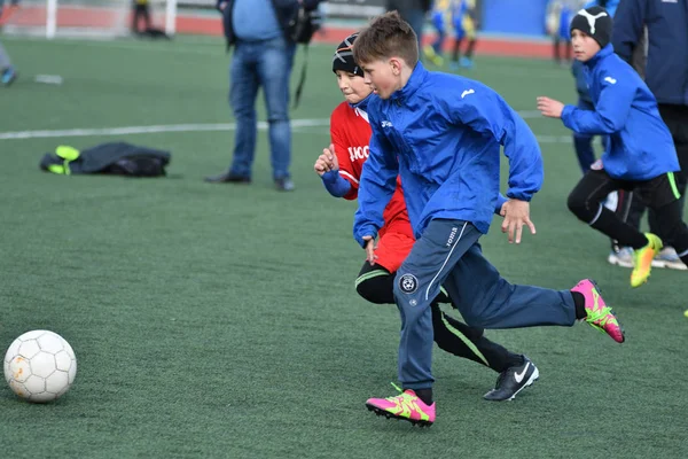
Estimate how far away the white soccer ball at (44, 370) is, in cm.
823.1
